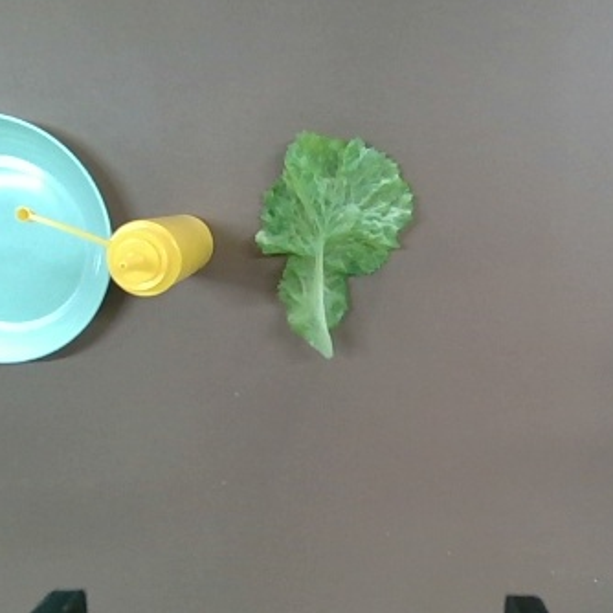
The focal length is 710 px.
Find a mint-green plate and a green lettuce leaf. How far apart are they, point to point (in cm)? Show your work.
Mint-green plate: at (0, 287), depth ≈ 59.3 cm
Green lettuce leaf: at (338, 204), depth ≈ 56.2 cm
Difference in the image plane ≈ 29.1 cm
Depth difference = 59.3 − 56.2 = 3.1 cm
Distance = √(difference in the image plane² + depth difference²) = √(29.1² + 3.1²) = 29.3 cm
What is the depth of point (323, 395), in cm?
61.4
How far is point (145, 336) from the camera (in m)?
0.606
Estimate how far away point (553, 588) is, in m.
0.650
